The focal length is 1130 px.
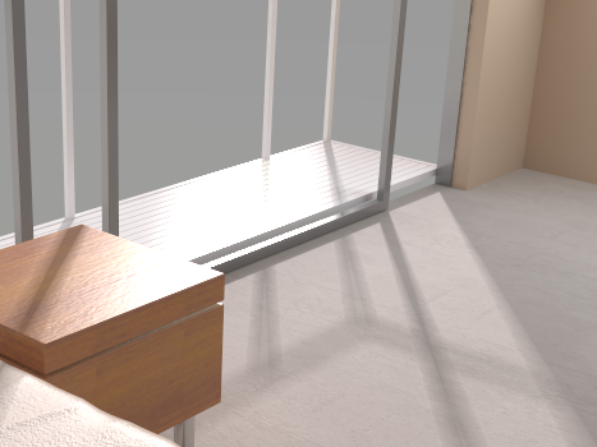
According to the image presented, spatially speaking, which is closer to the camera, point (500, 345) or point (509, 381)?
point (509, 381)

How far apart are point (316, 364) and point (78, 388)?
1.29 metres

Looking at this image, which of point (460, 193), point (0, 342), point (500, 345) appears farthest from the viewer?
point (460, 193)

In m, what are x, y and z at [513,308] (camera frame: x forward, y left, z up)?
(4.34, -0.80, -0.32)

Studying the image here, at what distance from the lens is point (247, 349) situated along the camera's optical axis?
3.87 m

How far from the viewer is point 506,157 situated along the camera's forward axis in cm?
601

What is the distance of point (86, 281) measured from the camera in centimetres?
288

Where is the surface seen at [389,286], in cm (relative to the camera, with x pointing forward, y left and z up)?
(448, -35, -25)

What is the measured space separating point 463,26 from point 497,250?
1.22 metres

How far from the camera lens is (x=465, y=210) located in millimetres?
5456

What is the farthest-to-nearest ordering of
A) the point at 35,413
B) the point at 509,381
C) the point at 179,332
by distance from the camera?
the point at 509,381 → the point at 179,332 → the point at 35,413

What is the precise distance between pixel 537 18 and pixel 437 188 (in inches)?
38.8

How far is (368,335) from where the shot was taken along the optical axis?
403 cm

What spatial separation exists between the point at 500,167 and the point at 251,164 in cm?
129

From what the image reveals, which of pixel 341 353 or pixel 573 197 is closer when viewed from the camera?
pixel 341 353

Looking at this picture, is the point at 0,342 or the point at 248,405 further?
the point at 248,405

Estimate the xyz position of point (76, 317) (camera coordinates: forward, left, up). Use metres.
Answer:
(2.67, 0.53, -0.22)

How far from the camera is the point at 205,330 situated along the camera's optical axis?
298cm

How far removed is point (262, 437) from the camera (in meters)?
3.30

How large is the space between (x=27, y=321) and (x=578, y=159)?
13.1 feet

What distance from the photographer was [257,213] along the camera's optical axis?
16.5ft

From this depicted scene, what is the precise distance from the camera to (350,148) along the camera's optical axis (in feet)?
20.1

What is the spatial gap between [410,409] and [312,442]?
15.4 inches
